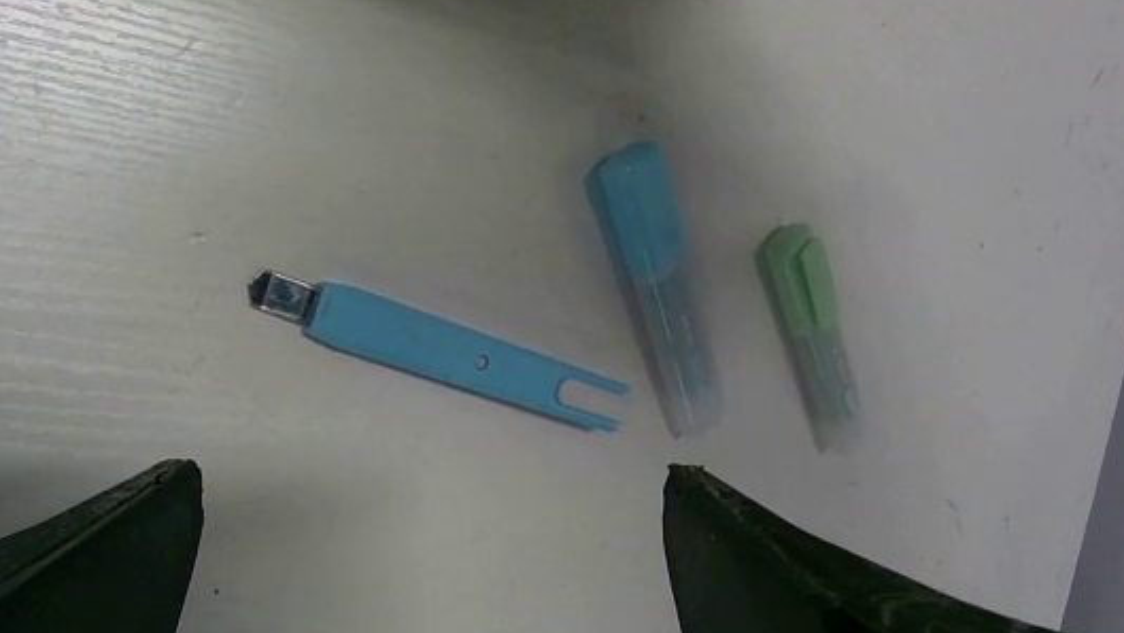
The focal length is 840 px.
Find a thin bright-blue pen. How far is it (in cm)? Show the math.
Position in the image: (432, 343)
Edges: (426, 376), (446, 320)
Size in pixels = √((446 − 426)² + (376 − 320)²) = 59 px
Actual size ≈ 1.8 cm
Depth = focal length × actual size ÷ size in pixels = 840 × 1.8 ÷ 59 = 25.6 cm
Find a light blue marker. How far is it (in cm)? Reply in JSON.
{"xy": [655, 285], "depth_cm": 29.5}
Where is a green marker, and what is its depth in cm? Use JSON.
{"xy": [810, 326], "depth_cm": 35.4}
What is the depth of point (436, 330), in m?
0.25
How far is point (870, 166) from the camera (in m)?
0.38
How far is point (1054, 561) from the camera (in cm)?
60.7
